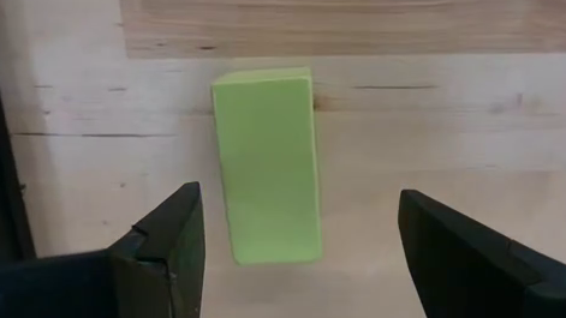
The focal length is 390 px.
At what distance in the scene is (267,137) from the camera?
0.381ft

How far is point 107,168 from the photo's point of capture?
0.494ft

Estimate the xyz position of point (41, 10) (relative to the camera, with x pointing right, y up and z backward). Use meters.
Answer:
(-0.084, 0.052, -0.134)

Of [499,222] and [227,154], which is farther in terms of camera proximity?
[499,222]

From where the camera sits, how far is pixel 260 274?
0.520ft

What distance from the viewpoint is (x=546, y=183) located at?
0.458 ft

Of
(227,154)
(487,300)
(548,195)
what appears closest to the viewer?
(487,300)

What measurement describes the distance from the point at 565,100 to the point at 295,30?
9.7 centimetres

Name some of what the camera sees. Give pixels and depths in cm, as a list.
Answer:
- lime green block (267, 166): 11.9 cm

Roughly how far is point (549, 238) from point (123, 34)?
0.573 ft

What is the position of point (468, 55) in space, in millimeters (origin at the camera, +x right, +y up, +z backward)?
(63, 35, -129)

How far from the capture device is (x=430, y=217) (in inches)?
3.39

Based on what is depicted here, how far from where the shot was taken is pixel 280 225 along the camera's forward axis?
124 millimetres

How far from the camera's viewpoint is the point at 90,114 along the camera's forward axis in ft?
0.47

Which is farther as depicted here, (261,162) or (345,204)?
(345,204)

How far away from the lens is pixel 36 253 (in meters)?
0.16

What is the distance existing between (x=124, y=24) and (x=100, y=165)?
54 millimetres

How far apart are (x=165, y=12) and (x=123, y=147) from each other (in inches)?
2.05
